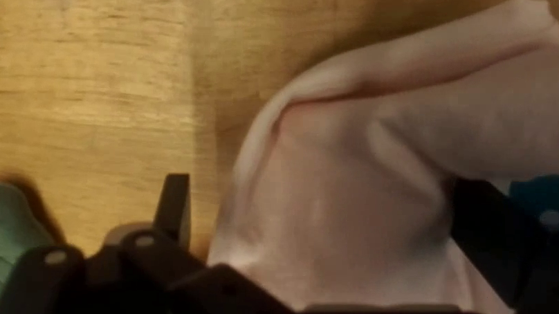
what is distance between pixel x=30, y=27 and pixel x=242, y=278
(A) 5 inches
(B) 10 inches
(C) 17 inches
(A) 5 inches
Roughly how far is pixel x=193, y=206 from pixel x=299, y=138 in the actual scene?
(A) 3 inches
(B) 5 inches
(A) 3 inches
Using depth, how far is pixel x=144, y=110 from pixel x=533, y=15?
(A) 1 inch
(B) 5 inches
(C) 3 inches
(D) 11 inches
(B) 5 inches
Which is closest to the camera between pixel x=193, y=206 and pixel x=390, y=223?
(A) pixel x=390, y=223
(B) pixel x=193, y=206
(A) pixel x=390, y=223
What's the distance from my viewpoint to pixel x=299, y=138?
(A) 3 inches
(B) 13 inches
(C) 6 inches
(C) 6 inches
